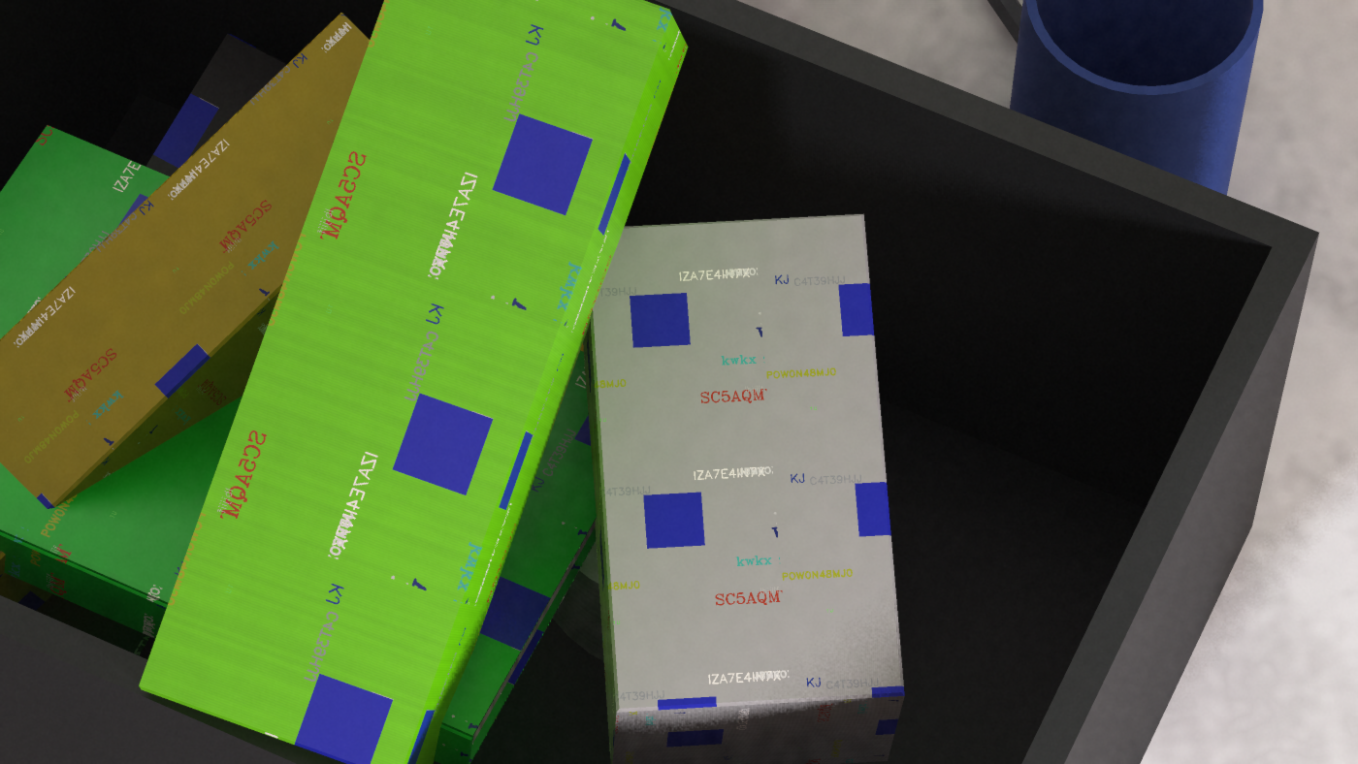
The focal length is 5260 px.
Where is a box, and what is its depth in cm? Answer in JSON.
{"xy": [742, 496], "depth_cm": 138.9}
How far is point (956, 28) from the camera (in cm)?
165.7
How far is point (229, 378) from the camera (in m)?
1.44
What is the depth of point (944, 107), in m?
1.44
